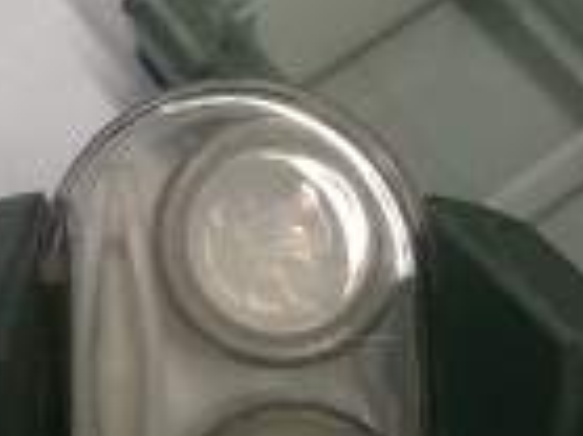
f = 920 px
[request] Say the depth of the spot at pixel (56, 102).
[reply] 18.9 cm
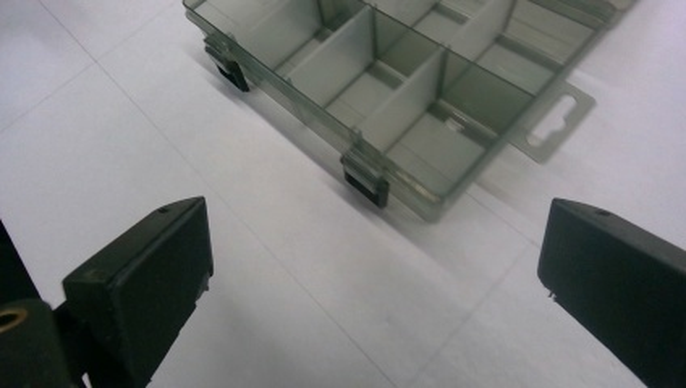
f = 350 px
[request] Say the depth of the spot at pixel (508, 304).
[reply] 15.9 cm
